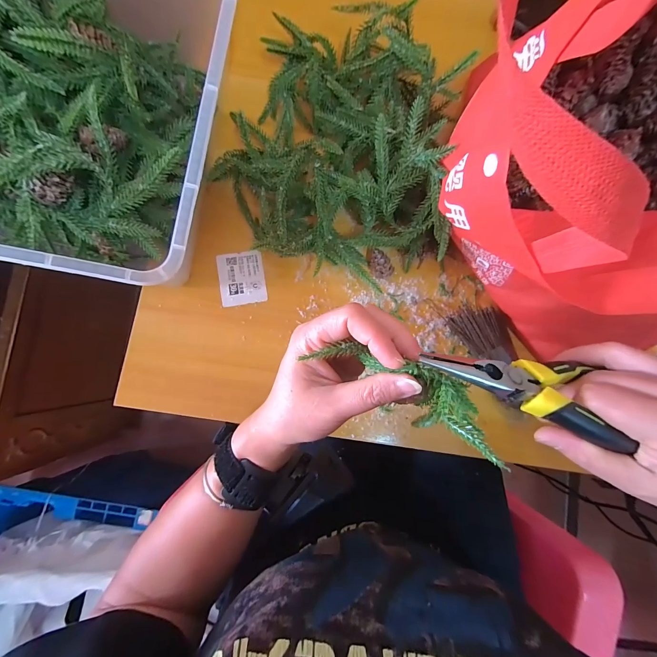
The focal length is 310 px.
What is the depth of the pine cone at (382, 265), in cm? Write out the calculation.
Edge pixels: (380, 249), (380, 278)
True size ≈ 3.2 cm
Size in the image = 278 - 249 = 29 px
Distance from the camera = focal length * true size / size in the image = 310 * 3.2 / 29 = 34.2 cm
